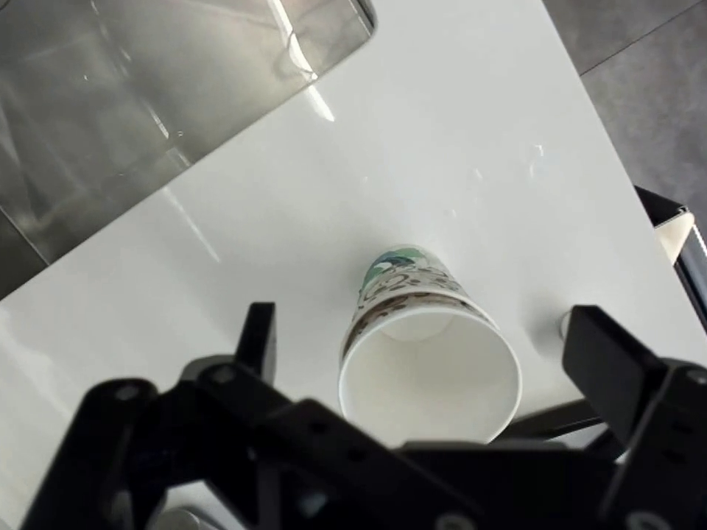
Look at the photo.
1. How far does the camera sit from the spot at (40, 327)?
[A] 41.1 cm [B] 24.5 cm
A
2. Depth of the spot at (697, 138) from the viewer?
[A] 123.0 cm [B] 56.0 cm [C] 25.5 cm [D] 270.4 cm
A
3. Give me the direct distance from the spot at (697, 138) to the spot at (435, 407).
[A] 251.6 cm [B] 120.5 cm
B
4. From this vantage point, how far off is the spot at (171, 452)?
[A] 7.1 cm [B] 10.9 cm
B
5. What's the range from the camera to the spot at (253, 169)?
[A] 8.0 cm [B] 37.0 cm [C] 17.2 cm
B
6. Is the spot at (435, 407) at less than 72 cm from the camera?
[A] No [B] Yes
B
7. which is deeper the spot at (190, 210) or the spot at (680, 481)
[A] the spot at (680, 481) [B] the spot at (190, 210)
B
